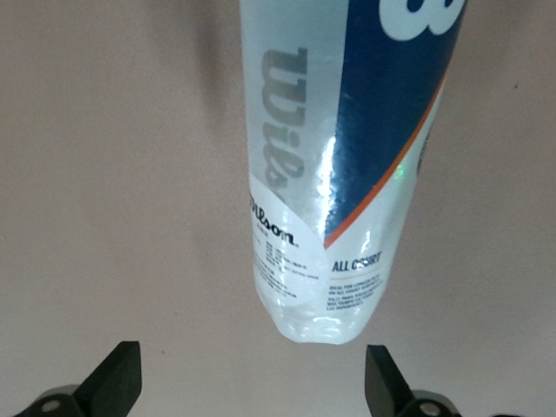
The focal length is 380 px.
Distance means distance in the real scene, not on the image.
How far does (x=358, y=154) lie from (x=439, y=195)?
0.118 metres

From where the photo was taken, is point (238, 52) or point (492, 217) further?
point (492, 217)

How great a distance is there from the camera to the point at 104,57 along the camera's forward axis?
18.9cm

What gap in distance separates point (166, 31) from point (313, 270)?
0.422ft

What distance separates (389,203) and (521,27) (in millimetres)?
100

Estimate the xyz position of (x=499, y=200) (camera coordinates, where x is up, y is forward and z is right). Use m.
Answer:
(0.005, 0.222, 0.129)

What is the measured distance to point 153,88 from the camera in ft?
0.644

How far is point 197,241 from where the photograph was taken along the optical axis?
0.263 metres

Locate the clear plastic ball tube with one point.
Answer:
[339, 170]

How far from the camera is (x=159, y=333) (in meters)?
0.341

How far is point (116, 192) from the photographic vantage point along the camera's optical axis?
24.2cm

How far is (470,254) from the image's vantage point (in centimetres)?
25.0

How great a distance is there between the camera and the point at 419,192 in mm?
223

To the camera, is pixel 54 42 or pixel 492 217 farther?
pixel 492 217

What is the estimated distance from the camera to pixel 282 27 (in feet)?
0.357

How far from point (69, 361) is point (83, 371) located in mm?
21

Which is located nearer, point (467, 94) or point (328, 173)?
point (328, 173)

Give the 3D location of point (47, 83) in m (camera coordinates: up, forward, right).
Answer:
(0.065, 0.199, -0.119)
